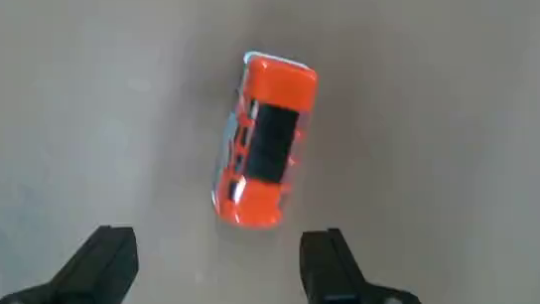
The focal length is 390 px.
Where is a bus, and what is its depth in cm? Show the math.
Location: (267, 139)
Edges: (240, 226), (284, 59)
Size in pixels = √((284 - 240)² + (226 - 59)²) = 173 px
Actual size ≈ 11.6 cm
Distance = focal length × actual size / size in pixels = 390 × 11.6 / 173 = 26.2 cm
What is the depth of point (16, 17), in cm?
27.6
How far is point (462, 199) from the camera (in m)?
0.33
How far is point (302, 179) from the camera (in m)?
0.31
